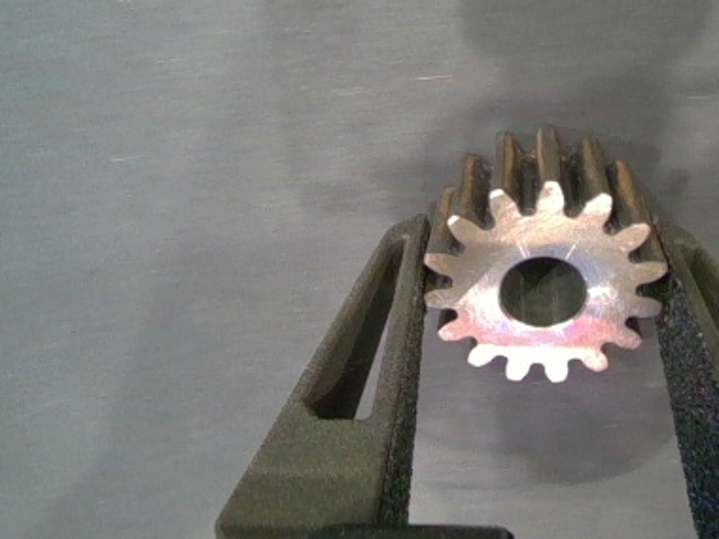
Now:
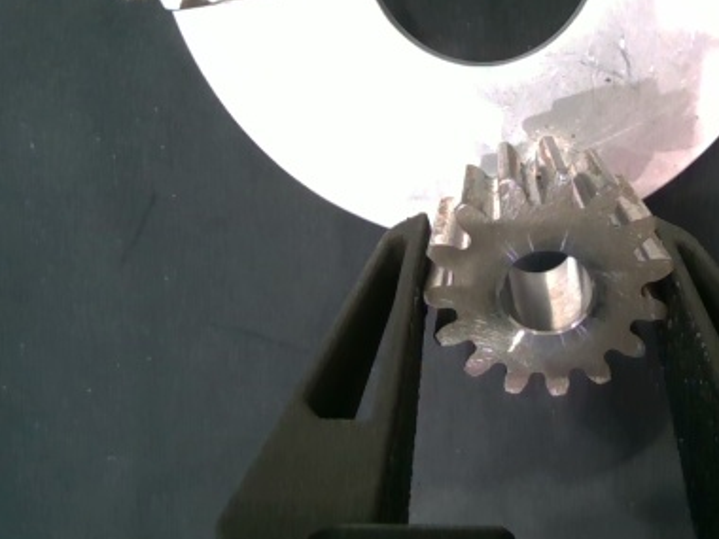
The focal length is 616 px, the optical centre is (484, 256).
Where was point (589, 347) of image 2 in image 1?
moved
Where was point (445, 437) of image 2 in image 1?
out of view
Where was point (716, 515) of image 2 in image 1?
on the gripper
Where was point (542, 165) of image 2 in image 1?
moved
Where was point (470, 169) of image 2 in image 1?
moved
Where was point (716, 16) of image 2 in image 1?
out of view
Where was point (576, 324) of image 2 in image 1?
moved
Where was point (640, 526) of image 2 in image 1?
out of view
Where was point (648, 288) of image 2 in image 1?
on the gripper
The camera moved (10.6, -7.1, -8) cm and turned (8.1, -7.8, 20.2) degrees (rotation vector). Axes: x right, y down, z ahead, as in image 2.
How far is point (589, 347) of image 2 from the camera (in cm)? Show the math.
Match in image 1: it moved, so can't triangulate
Depth ≈ 10.9 cm
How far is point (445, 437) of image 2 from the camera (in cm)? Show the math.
Match in image 1: out of view, so can't triangulate
Depth ≈ 19.1 cm
